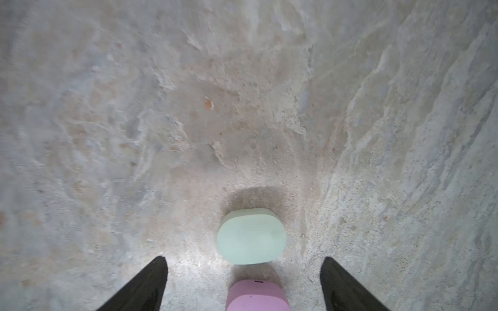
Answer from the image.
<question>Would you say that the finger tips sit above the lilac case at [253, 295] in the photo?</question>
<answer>yes</answer>
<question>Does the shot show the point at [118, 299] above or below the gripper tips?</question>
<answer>below</answer>
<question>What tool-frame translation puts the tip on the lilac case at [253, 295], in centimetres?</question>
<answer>right: 1.0, down: 7.7, forward: 2.8</answer>
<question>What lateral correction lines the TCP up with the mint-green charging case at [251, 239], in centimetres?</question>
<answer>right: 0.8</answer>
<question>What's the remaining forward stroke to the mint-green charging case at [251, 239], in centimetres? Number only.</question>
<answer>4.3</answer>
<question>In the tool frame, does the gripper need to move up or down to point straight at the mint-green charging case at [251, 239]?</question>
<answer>down</answer>
